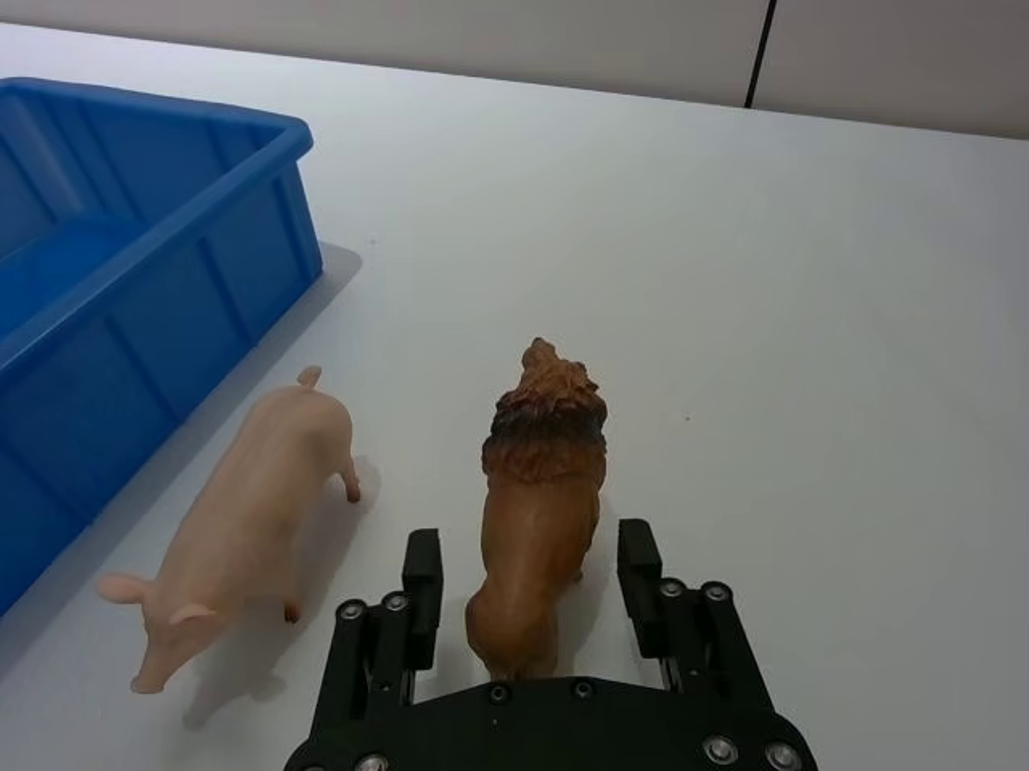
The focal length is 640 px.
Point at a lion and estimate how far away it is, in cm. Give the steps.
Pixel: (545, 500)
Edge pixels: (484, 505), (599, 516)
Size in the image = √((599 − 484)² + (516 − 505)²) = 116 px
True size ≈ 3.0 cm
Depth = focal length × true size / size in the image = 640 × 3.0 / 116 = 16.6 cm
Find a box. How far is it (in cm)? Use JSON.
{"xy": [147, 338], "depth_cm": 21.5}
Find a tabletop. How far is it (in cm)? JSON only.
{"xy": [804, 289], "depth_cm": 28.9}
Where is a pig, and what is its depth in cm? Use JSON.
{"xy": [259, 506], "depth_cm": 16.9}
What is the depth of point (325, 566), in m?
0.204
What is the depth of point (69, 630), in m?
0.191
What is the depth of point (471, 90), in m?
0.445
